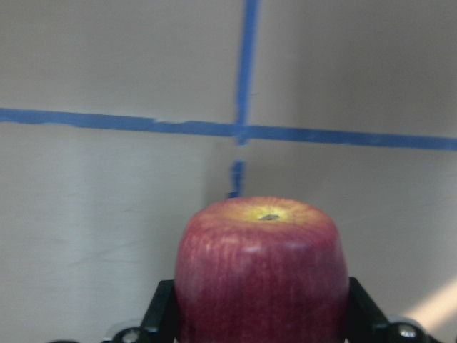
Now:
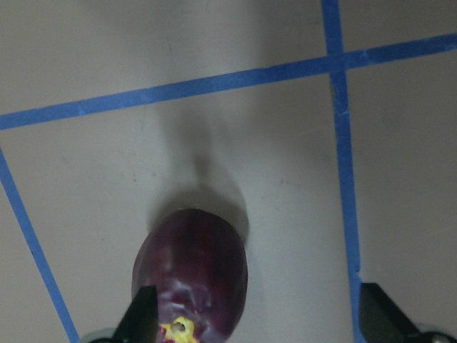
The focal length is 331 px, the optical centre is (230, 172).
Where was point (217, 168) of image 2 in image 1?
out of view
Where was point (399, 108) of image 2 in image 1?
out of view
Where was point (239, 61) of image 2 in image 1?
out of view
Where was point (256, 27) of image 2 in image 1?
out of view
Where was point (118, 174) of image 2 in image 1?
out of view
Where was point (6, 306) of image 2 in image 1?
out of view
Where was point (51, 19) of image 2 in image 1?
out of view
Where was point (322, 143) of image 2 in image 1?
out of view
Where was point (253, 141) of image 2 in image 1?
out of view
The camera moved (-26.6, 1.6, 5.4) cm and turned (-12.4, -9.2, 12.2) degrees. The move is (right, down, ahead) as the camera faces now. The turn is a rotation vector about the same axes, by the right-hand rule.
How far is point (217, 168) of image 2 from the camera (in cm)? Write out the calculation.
Match in image 1: out of view, so can't triangulate
Estimated depth: about 22.8 cm
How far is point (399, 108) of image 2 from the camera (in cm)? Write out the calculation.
Match in image 1: out of view, so can't triangulate
Estimated depth: about 20.9 cm
